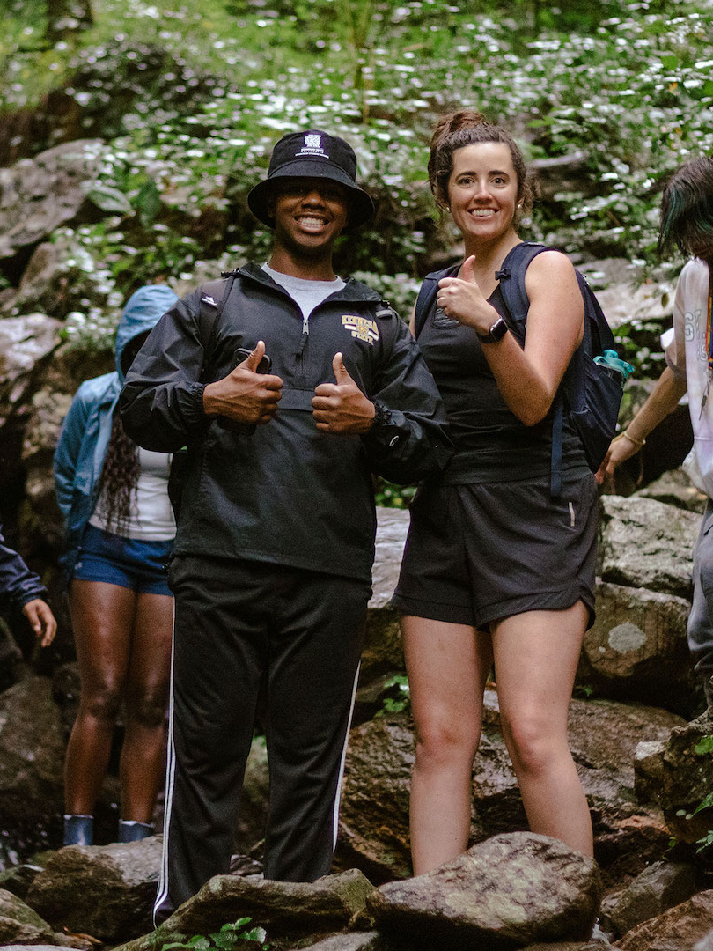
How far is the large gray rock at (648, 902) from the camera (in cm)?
367.8
